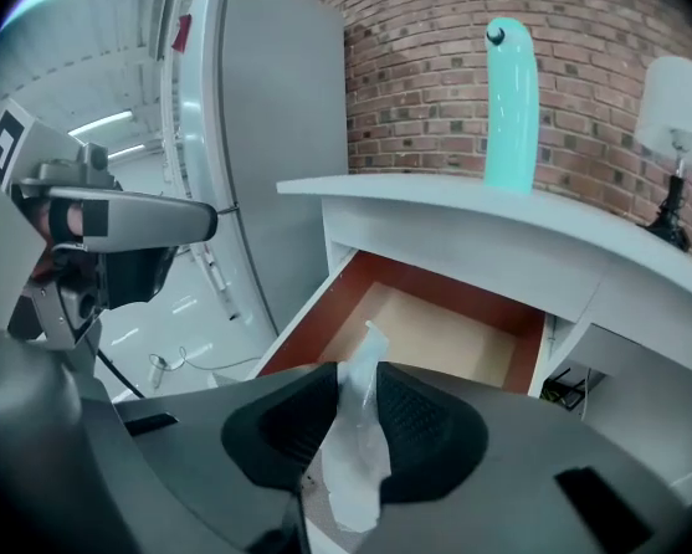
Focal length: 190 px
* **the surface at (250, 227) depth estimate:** 504mm.
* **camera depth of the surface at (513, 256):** 115mm.
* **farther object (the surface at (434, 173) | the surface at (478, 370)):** The surface at (434, 173).
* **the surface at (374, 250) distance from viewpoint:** 221mm.
